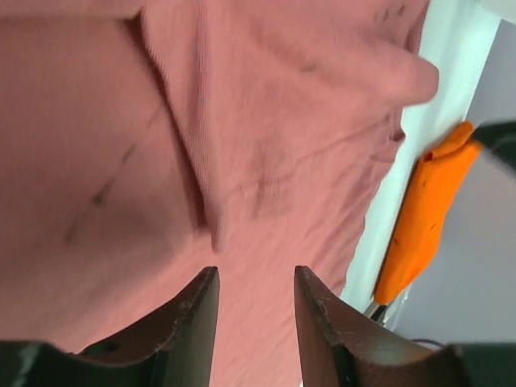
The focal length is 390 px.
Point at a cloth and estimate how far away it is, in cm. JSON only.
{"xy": [440, 171], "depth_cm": 45.9}
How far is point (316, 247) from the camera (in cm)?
27.2
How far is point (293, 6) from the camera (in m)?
0.14
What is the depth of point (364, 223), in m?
0.33
